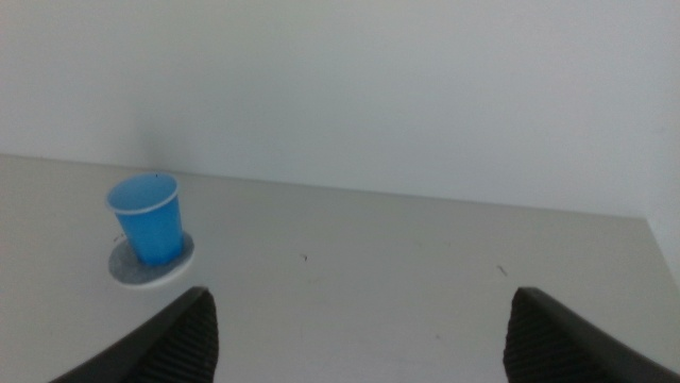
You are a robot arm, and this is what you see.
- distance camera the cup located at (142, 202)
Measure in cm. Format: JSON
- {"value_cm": 48.3}
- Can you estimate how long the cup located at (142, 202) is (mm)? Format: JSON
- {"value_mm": 94}
